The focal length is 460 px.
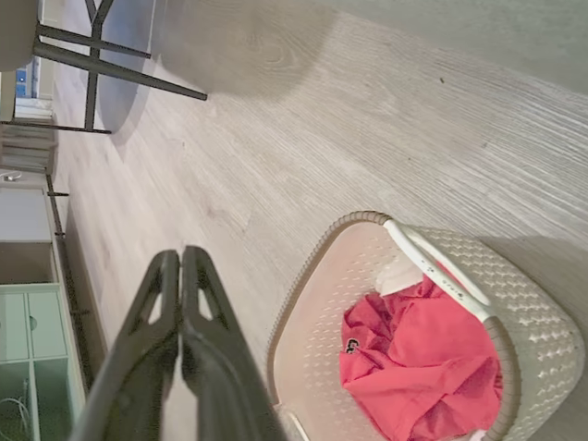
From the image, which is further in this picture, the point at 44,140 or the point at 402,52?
the point at 44,140

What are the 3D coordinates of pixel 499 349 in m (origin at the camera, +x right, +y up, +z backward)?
(0.133, -0.086, -0.353)

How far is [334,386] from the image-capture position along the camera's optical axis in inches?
23.88

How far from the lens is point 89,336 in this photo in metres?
2.07

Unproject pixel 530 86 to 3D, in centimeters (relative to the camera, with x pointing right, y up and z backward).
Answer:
(22.1, 13.1, -49.2)

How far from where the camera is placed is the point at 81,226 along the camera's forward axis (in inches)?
89.11

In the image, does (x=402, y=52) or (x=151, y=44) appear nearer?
(x=402, y=52)

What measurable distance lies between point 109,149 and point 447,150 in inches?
61.40

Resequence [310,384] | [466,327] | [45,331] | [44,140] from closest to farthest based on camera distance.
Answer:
[466,327] < [310,384] < [45,331] < [44,140]

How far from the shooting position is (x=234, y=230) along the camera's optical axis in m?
0.96

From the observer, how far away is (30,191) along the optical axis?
246.1cm

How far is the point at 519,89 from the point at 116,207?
152.3 centimetres

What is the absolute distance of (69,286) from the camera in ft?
7.83

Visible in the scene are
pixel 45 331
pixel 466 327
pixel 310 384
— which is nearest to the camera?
pixel 466 327

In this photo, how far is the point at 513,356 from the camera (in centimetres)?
34.8

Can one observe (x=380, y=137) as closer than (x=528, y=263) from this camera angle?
No

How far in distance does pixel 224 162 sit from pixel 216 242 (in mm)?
182

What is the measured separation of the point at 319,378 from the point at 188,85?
2.745 feet

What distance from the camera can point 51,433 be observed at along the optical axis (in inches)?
66.38

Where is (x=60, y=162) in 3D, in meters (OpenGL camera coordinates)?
(-1.599, 0.397, -2.869)

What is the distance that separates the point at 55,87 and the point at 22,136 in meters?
0.45

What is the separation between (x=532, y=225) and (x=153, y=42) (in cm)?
124.7

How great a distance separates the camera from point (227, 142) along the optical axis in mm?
977
